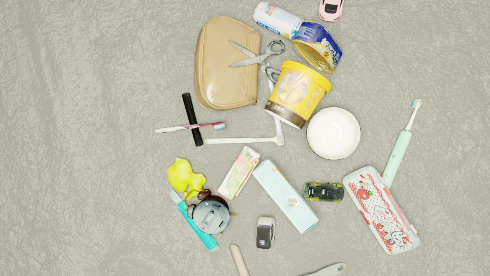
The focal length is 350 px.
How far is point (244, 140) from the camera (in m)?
0.813
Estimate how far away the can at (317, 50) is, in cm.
75.3
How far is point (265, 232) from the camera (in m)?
0.780
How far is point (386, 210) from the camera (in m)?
0.740
